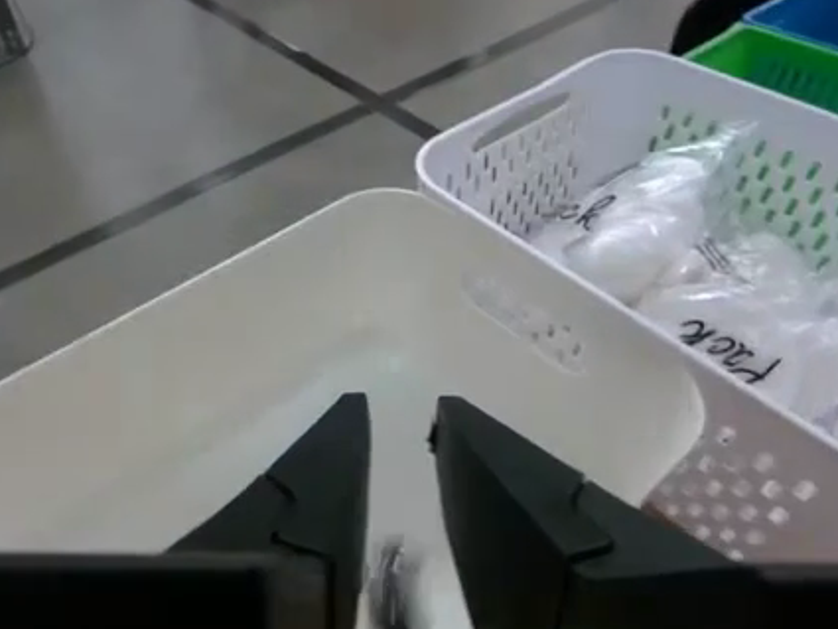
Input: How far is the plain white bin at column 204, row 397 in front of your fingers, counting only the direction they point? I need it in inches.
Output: 4.6
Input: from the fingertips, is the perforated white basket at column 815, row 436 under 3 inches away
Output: No
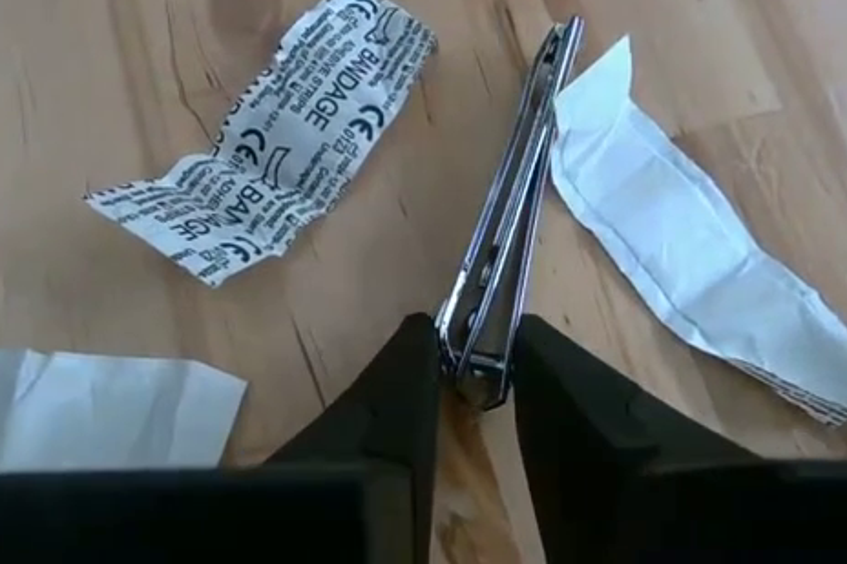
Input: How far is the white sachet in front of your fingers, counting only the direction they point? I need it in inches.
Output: 0.5
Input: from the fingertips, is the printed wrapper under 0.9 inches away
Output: No
